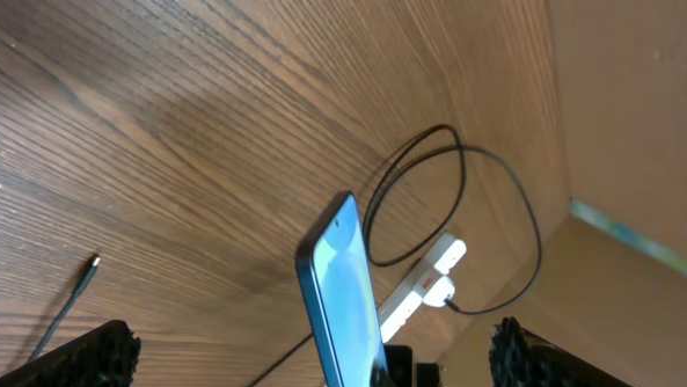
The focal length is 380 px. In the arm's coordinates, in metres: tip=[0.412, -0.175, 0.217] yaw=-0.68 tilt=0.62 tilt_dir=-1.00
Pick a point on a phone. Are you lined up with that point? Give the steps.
Phone: at (333, 268)
Where the gripper would land if lowered straight down: (127, 88)
Offset right in the image: about 0.040 m
Offset up in the image: about -0.037 m
Image right, in the arm's axes = (cos(yaw), sin(yaw)) = (cos(-0.68), sin(-0.68)) = (0.778, -0.629)
Image up, in the arm's axes = (-sin(yaw), cos(yaw)) = (0.629, 0.778)
Move = offset right * image right + offset up * image up = 0.040 * (0.778, -0.629) + (-0.037) * (0.629, 0.778) = (0.008, -0.054) m
Target = tip + move = (0.412, -0.175) + (0.008, -0.054) = (0.420, -0.229) m
Length of the move = sqrt(0.008^2 + (-0.054)^2) = 0.055 m
Lined up (within 0.02 m)? 0.055 >= 0.02, so no
